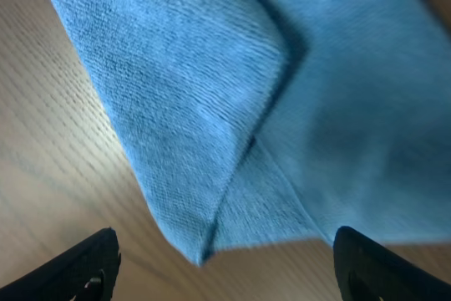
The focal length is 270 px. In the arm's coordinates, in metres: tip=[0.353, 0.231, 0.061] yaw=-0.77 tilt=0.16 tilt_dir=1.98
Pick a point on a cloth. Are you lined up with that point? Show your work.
Cloth: at (300, 108)
Where the gripper would land: (239, 170)
Error right in the picture ≈ 0.030 m
Error up in the picture ≈ 0.037 m
Picture right, in the arm's axes = (cos(yaw), sin(yaw)) = (cos(-0.77), sin(-0.77)) = (0.718, -0.696)
Picture up, in the arm's axes = (-sin(yaw), cos(yaw)) = (0.696, 0.718)
Move = error right × picture right + error up × picture up = 0.030 × (0.718, -0.696) + 0.037 × (0.696, 0.718) = (0.047, 0.006) m
Target = tip + move = (0.353, 0.231) + (0.047, 0.006) = (0.400, 0.237) m
Length of the move = √(0.047² + 0.006²) = 0.047 m
Lined up (within 0.02 m)? 0.047 ≥ 0.02, so no
